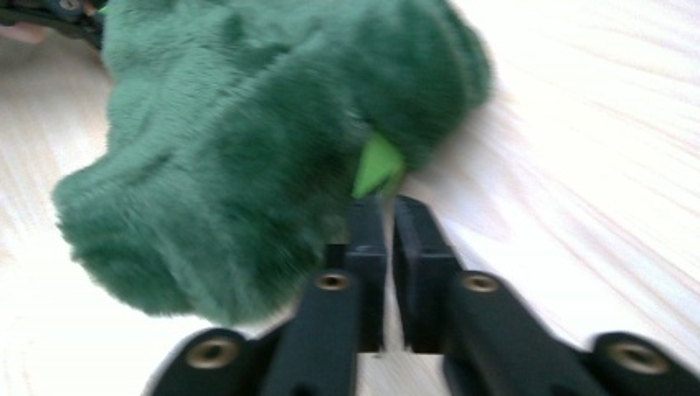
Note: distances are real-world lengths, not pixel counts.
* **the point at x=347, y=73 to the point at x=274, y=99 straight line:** 2.5cm.
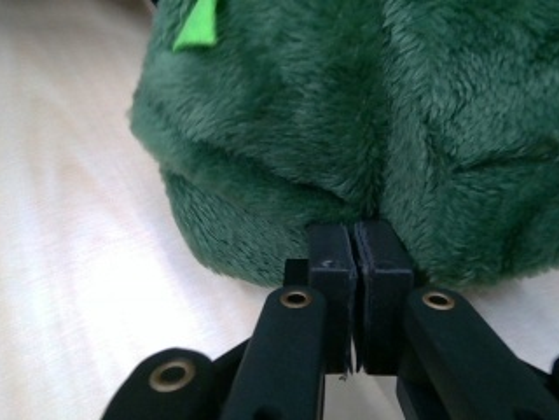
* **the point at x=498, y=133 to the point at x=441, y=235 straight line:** 2.9cm.
